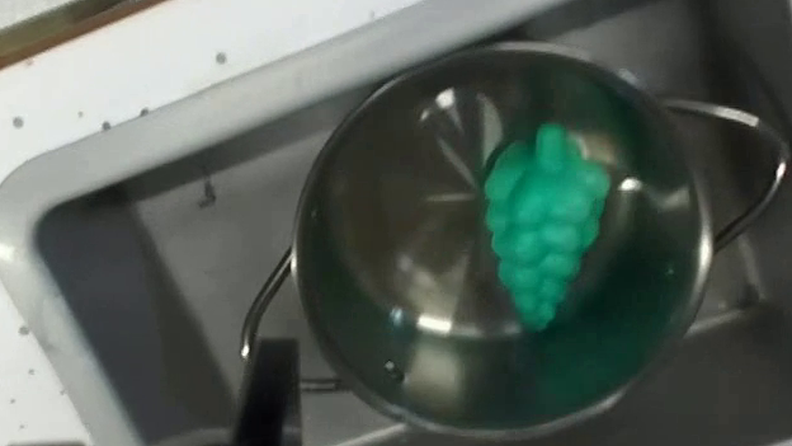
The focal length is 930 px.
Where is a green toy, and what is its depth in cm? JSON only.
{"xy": [546, 217], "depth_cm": 28.7}
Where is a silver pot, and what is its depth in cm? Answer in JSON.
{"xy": [394, 174], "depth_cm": 30.0}
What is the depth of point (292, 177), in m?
0.31
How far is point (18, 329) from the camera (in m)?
0.27
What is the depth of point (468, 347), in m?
0.31
